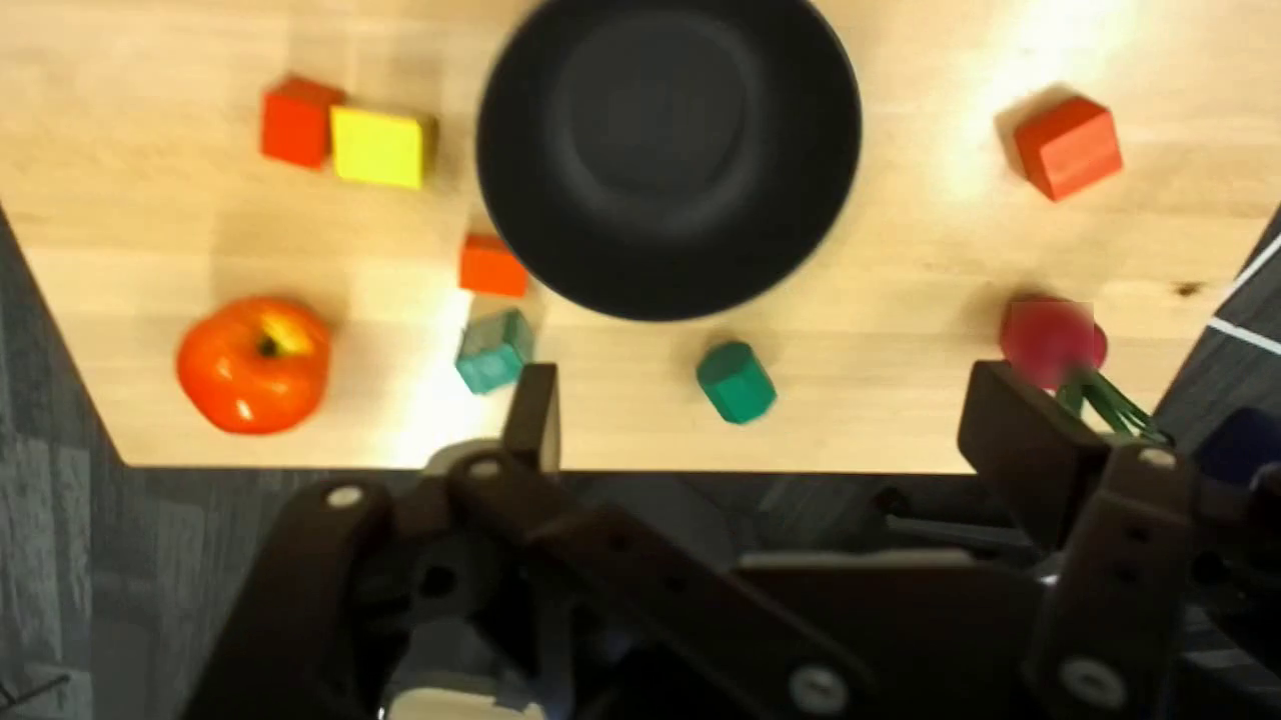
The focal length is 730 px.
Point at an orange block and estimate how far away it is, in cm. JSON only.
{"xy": [492, 267], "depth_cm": 40.2}
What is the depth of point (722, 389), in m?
0.44
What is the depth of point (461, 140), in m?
0.38
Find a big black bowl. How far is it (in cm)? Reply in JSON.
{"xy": [666, 111], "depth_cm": 37.1}
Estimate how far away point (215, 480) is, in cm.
166.5
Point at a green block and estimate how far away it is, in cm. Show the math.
Position in the image: (737, 383)
Opposite edges: (713, 345), (756, 419)
Apparent size = sqrt((756 - 713)^2 + (419 - 345)^2) = 86 px
Physical size: about 5.3 cm
Depth = focal length * physical size / apparent size = 730 * 5.3 / 86 = 45.0 cm
